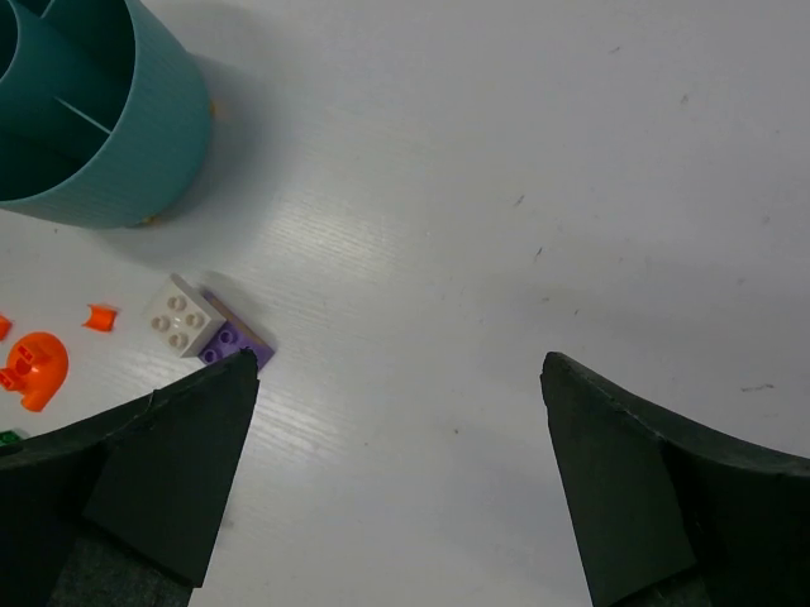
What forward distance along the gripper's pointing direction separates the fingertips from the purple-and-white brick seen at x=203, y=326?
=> 3.9in
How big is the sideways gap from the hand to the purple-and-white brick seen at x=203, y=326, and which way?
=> 4.9in left
